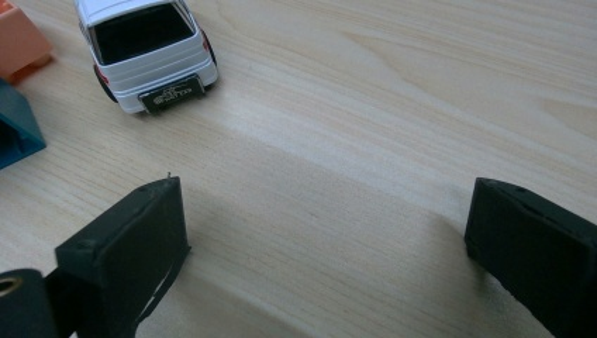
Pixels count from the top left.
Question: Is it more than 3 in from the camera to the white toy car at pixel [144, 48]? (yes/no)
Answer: Yes

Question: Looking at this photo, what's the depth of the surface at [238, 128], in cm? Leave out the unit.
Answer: 11.8

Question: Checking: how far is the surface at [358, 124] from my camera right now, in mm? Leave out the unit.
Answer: 119

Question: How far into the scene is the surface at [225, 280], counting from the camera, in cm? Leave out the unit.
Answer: 9.2

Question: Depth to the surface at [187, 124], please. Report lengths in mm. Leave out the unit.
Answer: 119

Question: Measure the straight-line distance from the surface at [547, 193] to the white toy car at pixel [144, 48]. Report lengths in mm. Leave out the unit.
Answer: 147

